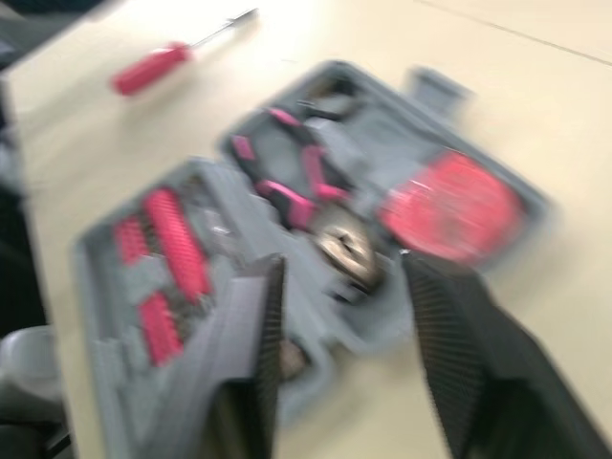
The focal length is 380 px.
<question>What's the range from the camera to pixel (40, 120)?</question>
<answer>449 millimeters</answer>
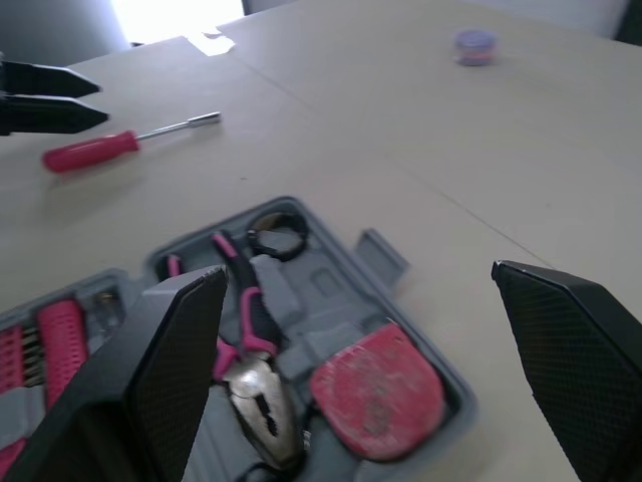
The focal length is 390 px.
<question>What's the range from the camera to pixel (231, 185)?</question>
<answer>346 millimeters</answer>
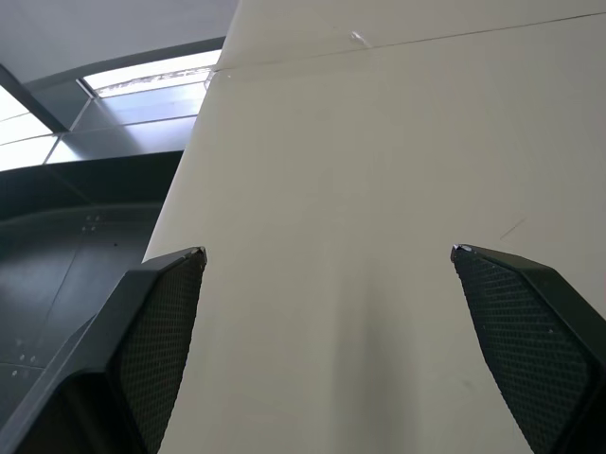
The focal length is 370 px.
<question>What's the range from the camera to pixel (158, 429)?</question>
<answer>70 millimeters</answer>
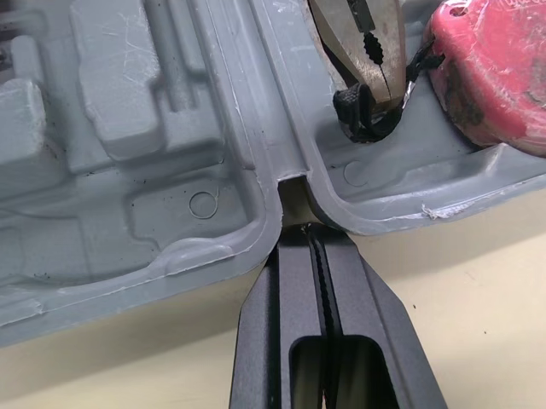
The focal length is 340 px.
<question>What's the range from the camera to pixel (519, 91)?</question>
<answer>95 millimeters</answer>
